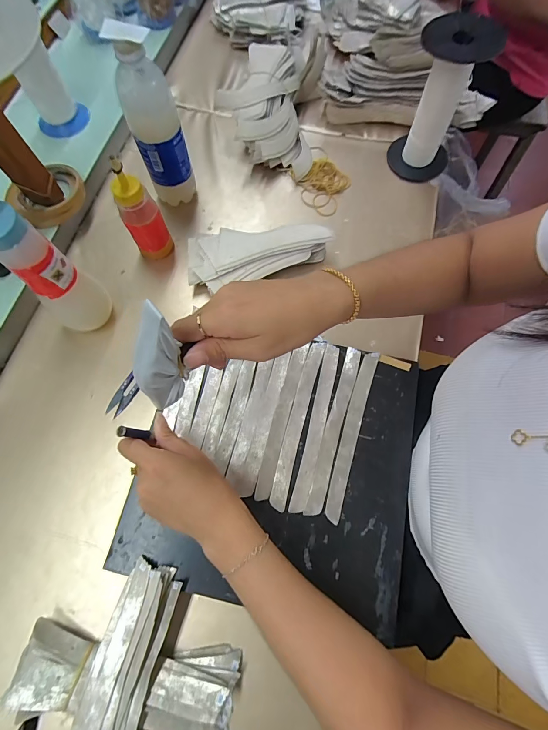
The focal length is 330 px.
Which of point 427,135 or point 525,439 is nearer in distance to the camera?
point 525,439

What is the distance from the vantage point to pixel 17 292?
0.426 metres

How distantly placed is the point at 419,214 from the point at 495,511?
46.8 cm

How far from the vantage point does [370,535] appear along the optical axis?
35.5 cm

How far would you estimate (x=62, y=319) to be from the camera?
0.416 metres

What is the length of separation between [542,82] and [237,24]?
73.5 centimetres

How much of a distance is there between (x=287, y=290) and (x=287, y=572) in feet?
0.770

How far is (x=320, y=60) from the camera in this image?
22.36 inches

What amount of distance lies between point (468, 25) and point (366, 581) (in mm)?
652

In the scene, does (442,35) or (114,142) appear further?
(114,142)

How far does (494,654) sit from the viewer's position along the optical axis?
0.205m

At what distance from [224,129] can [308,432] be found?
1.762 ft

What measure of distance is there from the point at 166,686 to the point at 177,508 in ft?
0.596

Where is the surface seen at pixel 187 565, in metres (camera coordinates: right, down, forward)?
(-0.090, 0.209, 0.345)

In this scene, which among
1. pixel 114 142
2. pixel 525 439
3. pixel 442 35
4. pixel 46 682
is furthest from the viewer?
pixel 114 142

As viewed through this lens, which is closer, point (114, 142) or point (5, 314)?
point (5, 314)

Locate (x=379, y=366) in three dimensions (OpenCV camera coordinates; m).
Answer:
(0.132, 0.001, 0.414)

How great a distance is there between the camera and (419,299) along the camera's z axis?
33.1 cm

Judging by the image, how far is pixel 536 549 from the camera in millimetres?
182

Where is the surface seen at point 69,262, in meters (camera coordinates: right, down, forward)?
(-0.230, -0.115, 0.371)

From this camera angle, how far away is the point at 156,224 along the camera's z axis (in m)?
0.434

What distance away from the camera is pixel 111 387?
42.9 cm

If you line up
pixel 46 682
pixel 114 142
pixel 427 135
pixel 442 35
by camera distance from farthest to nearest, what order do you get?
pixel 114 142, pixel 427 135, pixel 442 35, pixel 46 682
